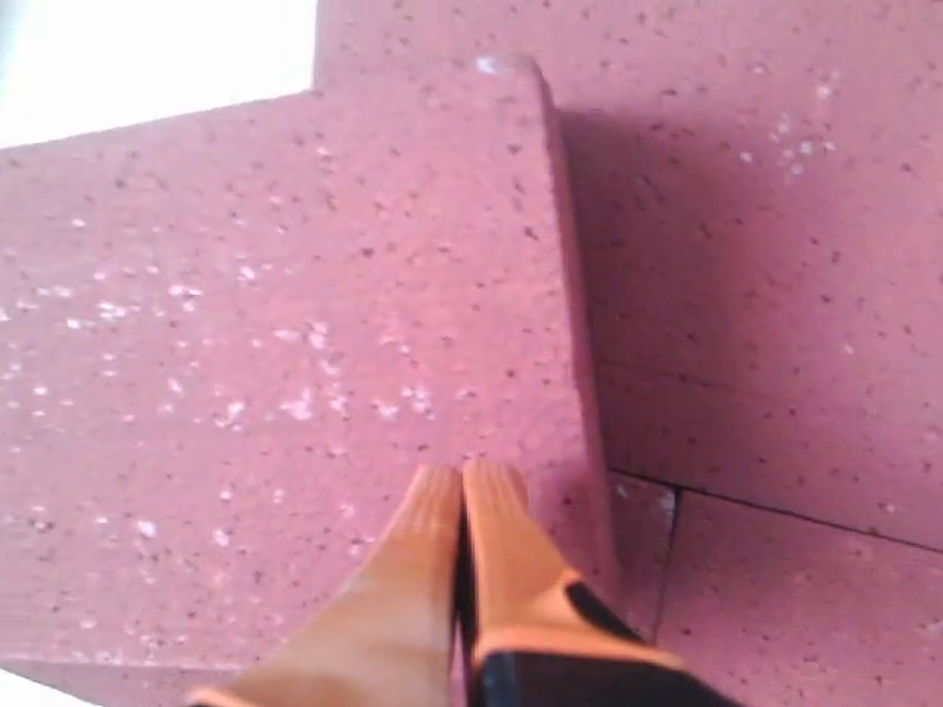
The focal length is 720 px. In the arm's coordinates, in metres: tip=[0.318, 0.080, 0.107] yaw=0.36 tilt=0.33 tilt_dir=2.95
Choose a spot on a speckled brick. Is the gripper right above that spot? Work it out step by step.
Speckled brick: pixel (790, 610)
Going straight down, the gripper lands at: (504, 454)
Error right in the image ~ 0.064 m
Error up in the image ~ -0.050 m
Image right, in the arm's axes = (cos(yaw), sin(yaw)) = (cos(0.36), sin(0.36)) = (0.936, 0.352)
Image up, in the arm's axes = (-sin(yaw), cos(yaw)) = (-0.352, 0.936)
Move = error right * image right + error up * image up = 0.064 * (0.936, 0.352) + (-0.050) * (-0.352, 0.936) = (0.078, -0.024) m
Target = tip + move = (0.318, 0.080) + (0.078, -0.024) = (0.396, 0.056) m
Distance to move = sqrt(0.078**2 + (-0.024)**2) = 0.082 m
Lined up (within 0.02 m)? 0.082 >= 0.02, so no
